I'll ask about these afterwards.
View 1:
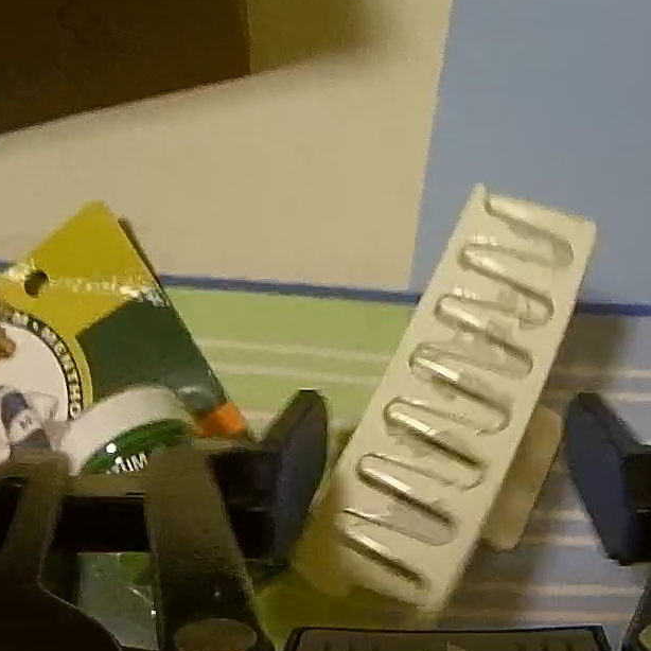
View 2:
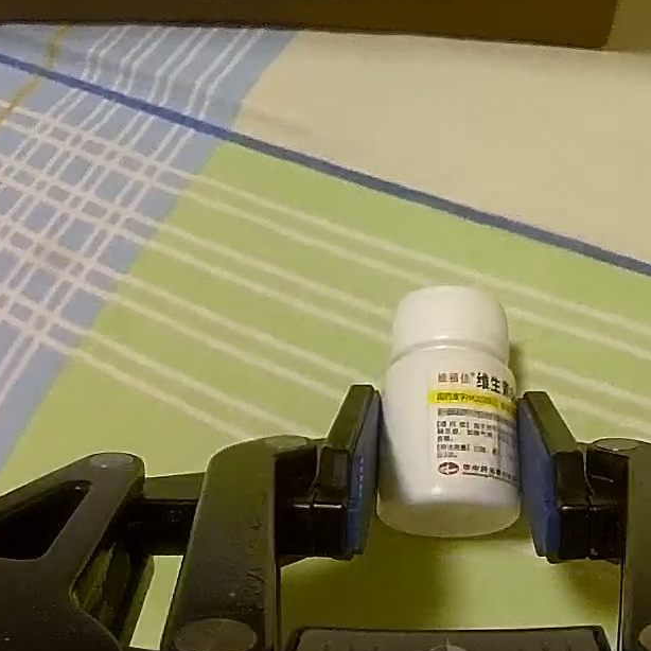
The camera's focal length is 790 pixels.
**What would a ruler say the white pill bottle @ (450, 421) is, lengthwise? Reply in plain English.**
About 4.5 cm.

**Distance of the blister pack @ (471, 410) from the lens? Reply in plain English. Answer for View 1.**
It's about 13.8 cm away.

